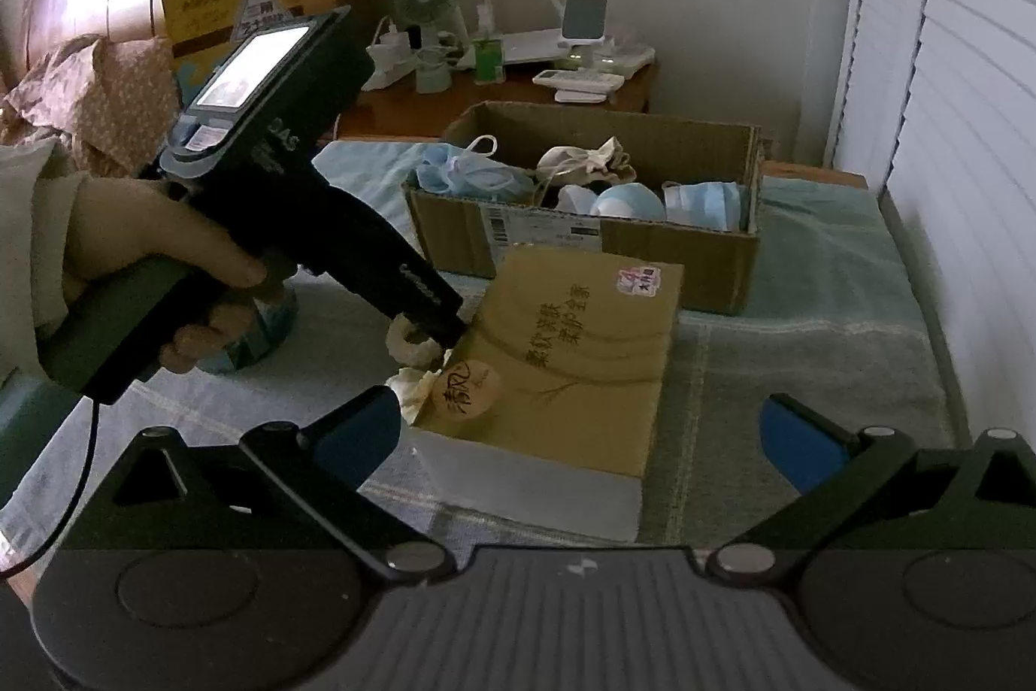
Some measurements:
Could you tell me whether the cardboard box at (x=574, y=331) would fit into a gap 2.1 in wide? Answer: No
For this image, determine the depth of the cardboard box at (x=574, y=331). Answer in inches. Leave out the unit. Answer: 9.9
